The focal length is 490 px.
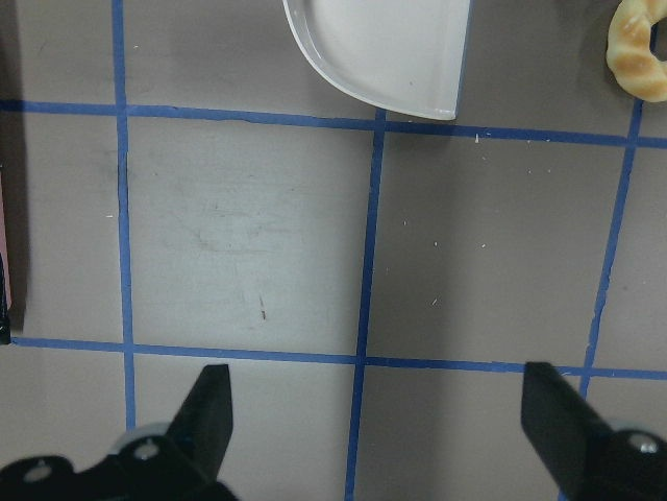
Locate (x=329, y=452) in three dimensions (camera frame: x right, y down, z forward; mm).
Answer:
(-13, 222, 533)

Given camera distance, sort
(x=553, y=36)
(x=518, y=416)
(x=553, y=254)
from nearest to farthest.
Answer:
(x=553, y=36) → (x=553, y=254) → (x=518, y=416)

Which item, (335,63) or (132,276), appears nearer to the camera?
(335,63)

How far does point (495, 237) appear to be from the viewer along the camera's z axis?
479 mm

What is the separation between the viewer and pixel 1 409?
51.8 centimetres

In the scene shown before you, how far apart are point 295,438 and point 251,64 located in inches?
15.13

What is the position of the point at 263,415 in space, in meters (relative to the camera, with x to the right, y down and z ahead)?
(-0.084, 0.179, 0.522)

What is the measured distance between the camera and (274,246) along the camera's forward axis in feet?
1.571

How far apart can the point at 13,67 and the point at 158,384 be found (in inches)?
13.09

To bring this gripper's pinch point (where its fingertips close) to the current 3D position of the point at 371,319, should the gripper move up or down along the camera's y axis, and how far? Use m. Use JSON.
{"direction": "down", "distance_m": 0.033}

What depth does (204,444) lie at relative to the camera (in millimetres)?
115

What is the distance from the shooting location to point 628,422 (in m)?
0.529

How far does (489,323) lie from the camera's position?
500 mm

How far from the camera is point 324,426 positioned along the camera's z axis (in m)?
0.526

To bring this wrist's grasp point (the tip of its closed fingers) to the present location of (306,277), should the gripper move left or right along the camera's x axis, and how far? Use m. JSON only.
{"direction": "left", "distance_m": 0.046}

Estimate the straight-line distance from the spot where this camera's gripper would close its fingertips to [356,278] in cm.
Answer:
32.8

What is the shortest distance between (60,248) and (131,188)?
96 millimetres

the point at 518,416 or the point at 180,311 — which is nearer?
the point at 180,311

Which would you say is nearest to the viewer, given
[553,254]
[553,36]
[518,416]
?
[553,36]

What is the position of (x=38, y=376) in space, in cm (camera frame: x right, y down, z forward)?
(-31.9, 13.3, 51.0)

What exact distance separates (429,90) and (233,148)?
0.619ft

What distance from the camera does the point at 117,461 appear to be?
0.304ft

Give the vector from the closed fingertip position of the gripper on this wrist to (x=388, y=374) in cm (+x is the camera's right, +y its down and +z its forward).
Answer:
(3.7, 9.2, 35.3)

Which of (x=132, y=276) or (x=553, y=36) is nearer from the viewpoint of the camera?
(x=553, y=36)

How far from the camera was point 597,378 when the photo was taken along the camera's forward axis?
1.692 feet

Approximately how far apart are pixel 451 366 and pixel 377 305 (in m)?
0.104

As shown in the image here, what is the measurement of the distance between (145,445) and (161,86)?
41.3 centimetres
